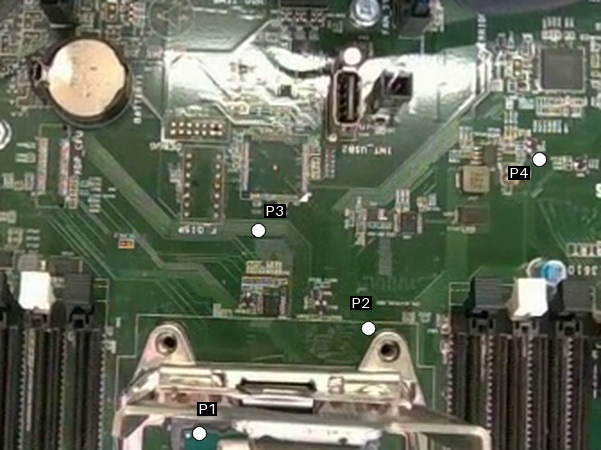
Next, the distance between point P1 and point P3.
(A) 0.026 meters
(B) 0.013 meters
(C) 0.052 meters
C
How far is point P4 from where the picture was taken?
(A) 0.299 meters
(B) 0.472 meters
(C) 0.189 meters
C
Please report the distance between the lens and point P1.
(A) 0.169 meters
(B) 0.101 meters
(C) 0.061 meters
A
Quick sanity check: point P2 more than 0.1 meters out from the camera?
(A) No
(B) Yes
B
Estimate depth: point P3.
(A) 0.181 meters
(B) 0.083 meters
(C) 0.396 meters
A
